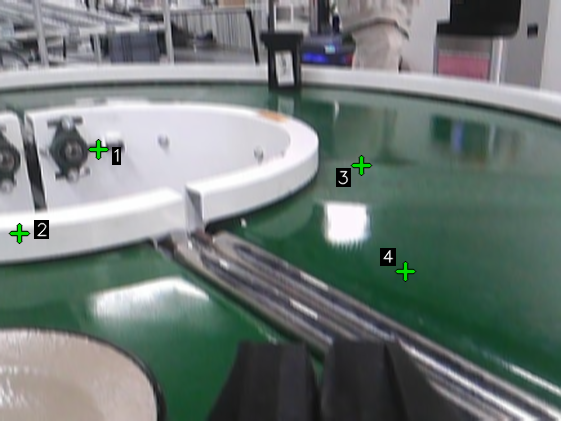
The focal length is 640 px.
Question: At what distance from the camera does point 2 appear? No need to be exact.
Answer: Point 2 sits about 0.59 meters away.

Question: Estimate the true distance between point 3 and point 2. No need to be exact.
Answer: 0.47 meters or so.

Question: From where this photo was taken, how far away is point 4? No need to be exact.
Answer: Roughly 0.58 meters from the viewpoint.

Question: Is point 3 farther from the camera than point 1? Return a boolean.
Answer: False

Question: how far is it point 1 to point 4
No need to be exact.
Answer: 0.70 meters or so.

